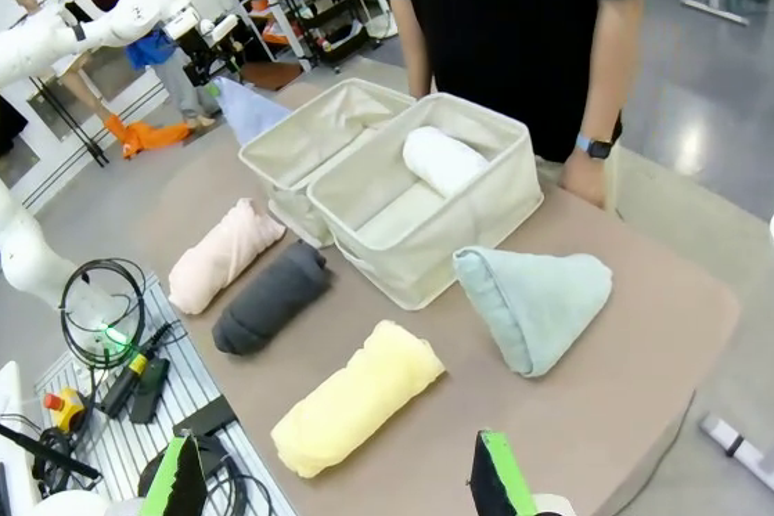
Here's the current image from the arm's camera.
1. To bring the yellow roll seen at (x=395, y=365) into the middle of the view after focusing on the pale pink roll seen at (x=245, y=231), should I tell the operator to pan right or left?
right
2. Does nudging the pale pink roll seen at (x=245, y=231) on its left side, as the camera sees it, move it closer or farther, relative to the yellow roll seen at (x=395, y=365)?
closer
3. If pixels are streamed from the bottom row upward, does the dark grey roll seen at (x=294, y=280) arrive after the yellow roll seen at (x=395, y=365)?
yes
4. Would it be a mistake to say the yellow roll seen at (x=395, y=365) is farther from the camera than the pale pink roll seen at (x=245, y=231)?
yes
